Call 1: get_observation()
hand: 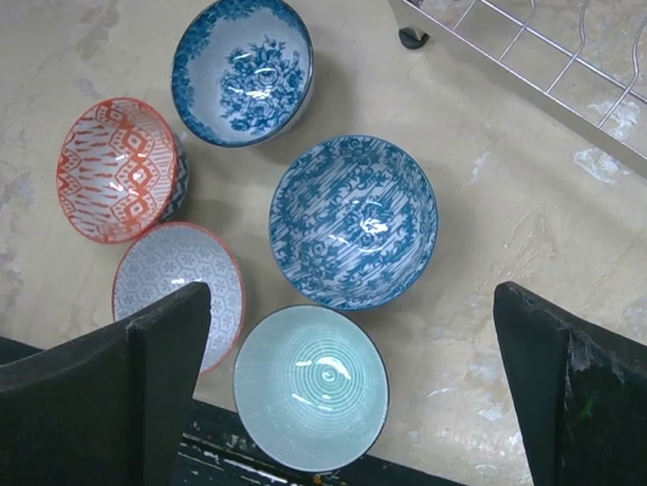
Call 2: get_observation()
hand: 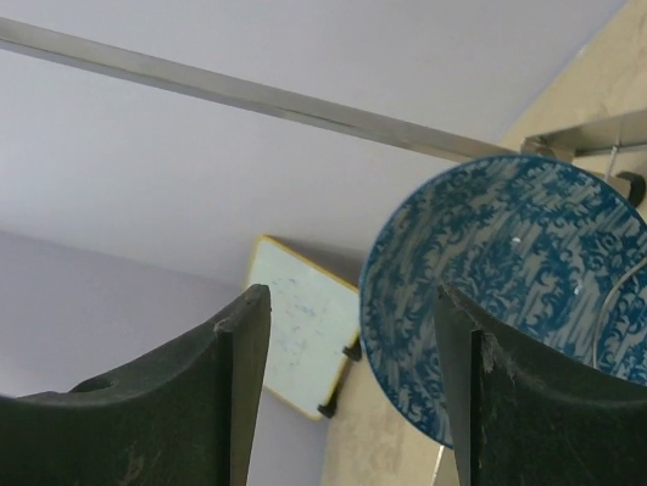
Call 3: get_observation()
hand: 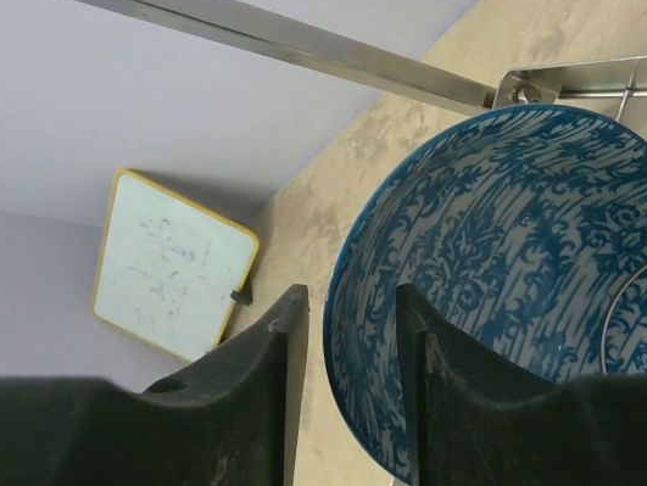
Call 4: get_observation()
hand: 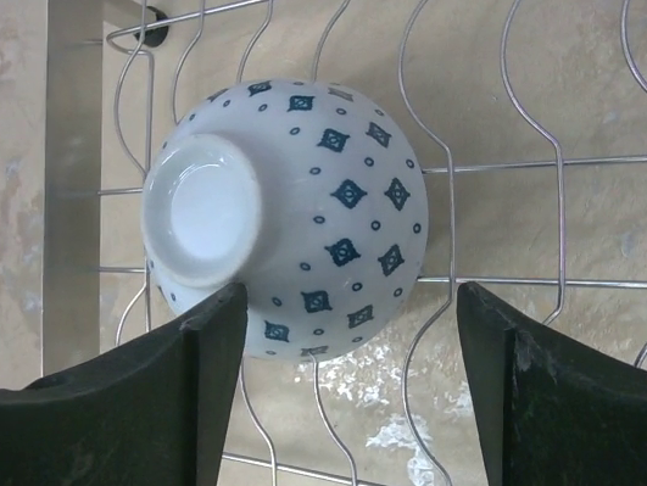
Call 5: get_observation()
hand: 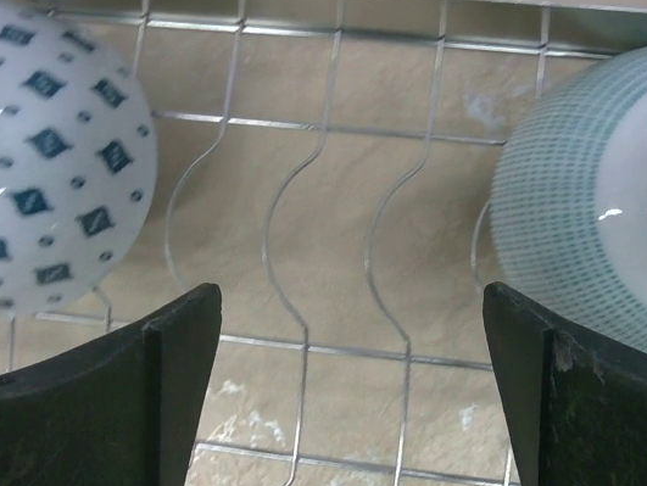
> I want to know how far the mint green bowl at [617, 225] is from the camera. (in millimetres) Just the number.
126
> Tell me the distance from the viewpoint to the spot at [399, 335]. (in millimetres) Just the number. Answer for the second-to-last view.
231
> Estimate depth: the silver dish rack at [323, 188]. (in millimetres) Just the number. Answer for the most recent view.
228
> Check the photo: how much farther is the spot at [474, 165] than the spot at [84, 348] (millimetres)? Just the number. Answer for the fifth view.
122
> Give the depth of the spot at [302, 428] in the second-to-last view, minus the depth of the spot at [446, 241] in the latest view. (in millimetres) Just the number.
35
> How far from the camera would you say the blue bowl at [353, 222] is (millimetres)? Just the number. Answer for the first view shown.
370
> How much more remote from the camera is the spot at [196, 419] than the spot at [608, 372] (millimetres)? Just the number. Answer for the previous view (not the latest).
27
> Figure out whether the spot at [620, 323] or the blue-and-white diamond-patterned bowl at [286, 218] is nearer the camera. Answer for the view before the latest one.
blue-and-white diamond-patterned bowl at [286, 218]
